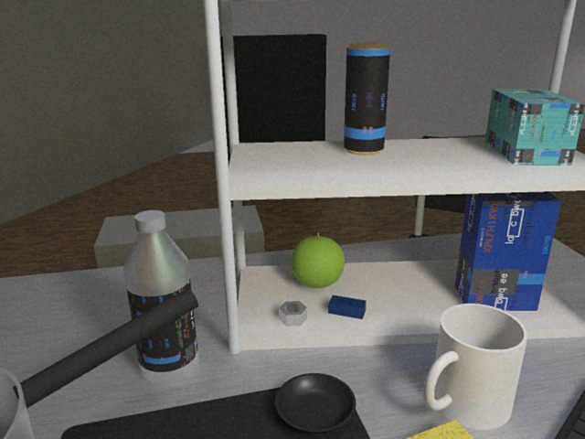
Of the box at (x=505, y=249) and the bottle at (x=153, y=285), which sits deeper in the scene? The box, it's more distant.
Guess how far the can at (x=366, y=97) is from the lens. Around 60.3 cm.
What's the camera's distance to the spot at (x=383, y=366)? The spot at (x=383, y=366) sits about 57.8 cm away.
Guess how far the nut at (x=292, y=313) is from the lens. It's 62.7 cm away.
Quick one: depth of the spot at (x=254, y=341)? Roughly 60.4 cm.
